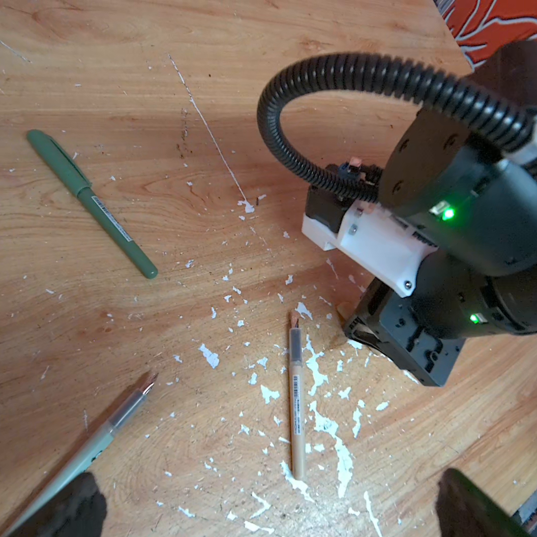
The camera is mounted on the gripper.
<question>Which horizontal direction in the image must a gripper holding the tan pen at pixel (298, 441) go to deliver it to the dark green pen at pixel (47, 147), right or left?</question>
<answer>left</answer>
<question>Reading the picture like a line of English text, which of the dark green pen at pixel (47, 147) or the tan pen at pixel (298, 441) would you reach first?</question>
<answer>the dark green pen</answer>
